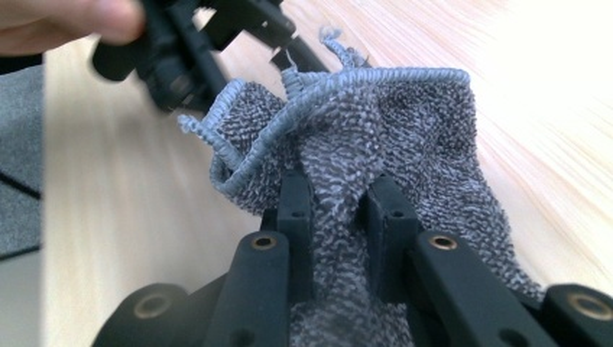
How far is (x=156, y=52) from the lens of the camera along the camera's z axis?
126mm

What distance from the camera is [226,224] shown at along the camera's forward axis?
18.3 cm

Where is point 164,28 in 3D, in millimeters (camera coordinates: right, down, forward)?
(-59, -60, 129)

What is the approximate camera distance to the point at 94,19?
0.122m

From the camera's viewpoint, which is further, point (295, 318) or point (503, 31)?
point (503, 31)

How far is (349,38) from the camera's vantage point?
0.941 ft

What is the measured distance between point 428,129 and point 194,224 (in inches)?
5.41

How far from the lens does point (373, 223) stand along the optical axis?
0.081m

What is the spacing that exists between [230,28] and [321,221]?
5.69 inches

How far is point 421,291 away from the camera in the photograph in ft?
0.217

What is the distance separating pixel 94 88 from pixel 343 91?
0.844 ft

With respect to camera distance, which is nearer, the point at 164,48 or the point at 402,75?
the point at 402,75

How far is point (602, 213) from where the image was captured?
17.6cm

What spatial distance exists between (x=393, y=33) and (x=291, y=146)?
239mm

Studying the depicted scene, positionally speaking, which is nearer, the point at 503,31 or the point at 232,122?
the point at 232,122

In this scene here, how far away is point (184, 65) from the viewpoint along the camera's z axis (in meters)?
0.134

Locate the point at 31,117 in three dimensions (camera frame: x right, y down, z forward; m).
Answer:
(-1.080, -0.217, 1.225)

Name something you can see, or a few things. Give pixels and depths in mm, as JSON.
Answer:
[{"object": "bunched grey cloth", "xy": [376, 136], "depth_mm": 96}]
